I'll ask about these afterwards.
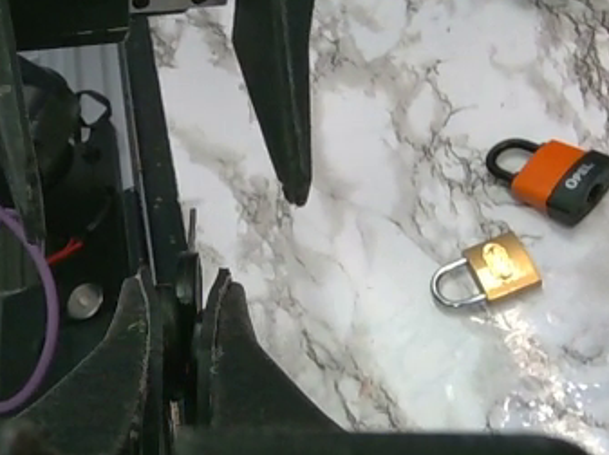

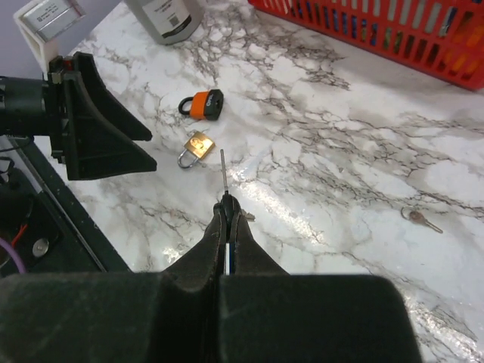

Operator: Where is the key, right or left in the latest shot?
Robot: right
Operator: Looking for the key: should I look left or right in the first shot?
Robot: left
